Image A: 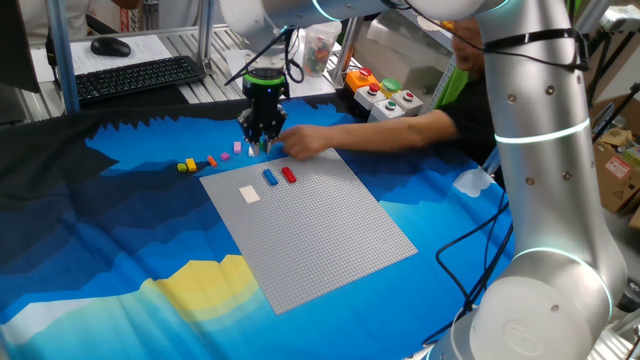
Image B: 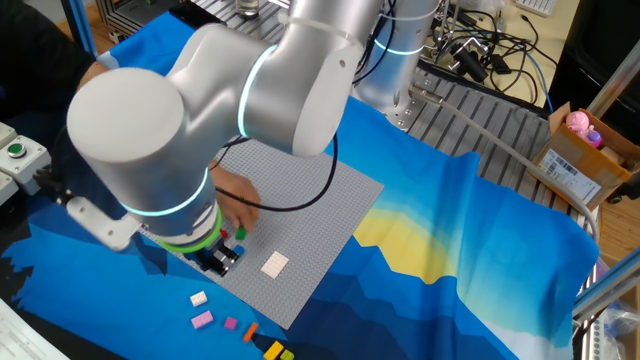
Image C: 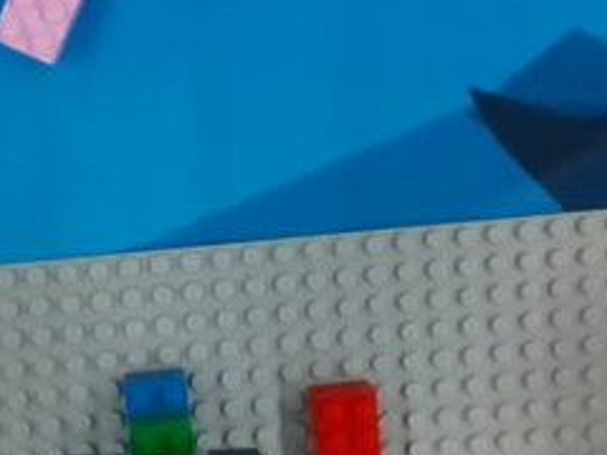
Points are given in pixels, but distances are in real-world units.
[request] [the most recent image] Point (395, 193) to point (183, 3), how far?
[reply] I get 7.4 centimetres.
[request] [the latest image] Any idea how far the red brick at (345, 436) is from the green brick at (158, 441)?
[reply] Approximately 4.9 centimetres.
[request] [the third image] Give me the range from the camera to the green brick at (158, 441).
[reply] Its depth is about 28.8 centimetres.
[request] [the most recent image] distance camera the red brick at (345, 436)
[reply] About 30.1 centimetres from the camera.
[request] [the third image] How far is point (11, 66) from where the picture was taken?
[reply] I'd say 28.0 centimetres.
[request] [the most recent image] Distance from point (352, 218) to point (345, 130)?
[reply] approx 2.3 centimetres
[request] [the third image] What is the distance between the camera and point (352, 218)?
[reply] About 30.2 centimetres.
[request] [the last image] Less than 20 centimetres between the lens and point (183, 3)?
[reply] no
